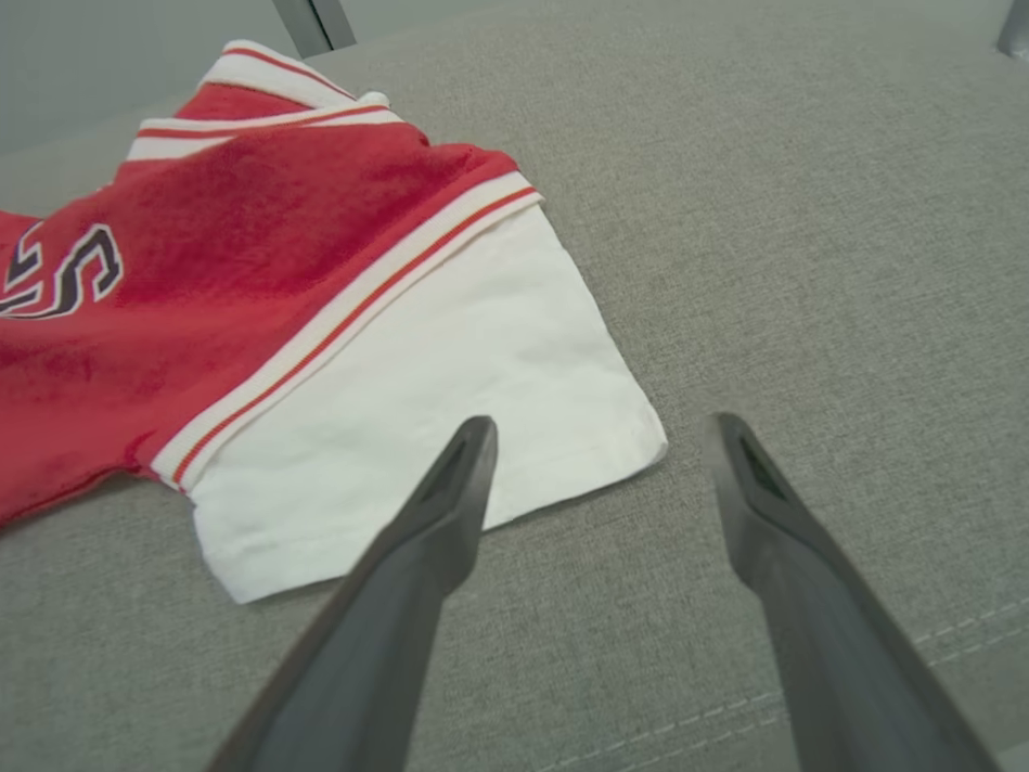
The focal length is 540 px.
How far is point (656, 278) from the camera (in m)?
0.195
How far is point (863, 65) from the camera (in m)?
0.263
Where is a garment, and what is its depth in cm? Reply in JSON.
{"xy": [107, 329], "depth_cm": 18.0}
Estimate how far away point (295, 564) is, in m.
0.150
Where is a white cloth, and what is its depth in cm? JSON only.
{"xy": [488, 345], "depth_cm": 18.1}
